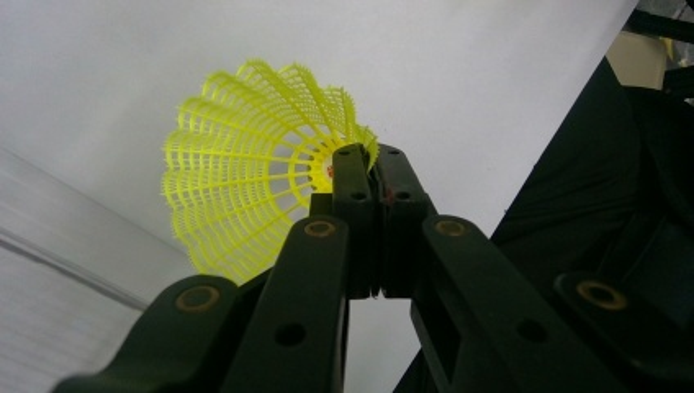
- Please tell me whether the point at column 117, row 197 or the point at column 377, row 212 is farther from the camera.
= point at column 117, row 197
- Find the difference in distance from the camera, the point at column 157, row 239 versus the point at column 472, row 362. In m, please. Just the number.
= 0.105
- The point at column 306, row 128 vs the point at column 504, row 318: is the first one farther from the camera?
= Yes.
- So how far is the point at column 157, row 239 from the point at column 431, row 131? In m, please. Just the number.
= 0.154
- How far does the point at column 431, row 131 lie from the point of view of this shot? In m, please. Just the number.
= 0.207
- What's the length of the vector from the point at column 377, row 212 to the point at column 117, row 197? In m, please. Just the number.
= 0.126
